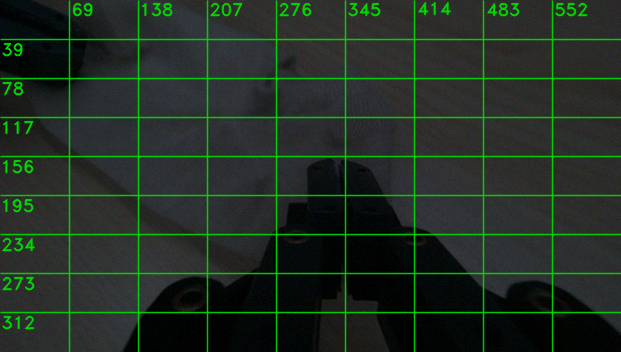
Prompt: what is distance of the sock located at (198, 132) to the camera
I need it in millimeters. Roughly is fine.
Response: 122 mm

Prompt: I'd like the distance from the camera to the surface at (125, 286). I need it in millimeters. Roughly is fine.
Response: 115 mm

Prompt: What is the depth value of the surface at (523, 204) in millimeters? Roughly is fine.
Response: 119 mm

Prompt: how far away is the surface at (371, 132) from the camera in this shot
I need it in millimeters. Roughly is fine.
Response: 119 mm

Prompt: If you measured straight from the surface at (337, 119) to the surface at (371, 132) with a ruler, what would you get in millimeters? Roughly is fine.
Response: 14 mm

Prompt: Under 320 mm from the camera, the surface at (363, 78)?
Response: yes

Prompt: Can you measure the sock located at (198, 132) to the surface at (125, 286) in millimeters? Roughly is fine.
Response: 62 mm

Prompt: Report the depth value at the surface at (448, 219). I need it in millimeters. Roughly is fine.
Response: 119 mm

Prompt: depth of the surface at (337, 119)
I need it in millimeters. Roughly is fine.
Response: 123 mm

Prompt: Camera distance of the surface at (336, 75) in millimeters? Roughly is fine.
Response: 139 mm

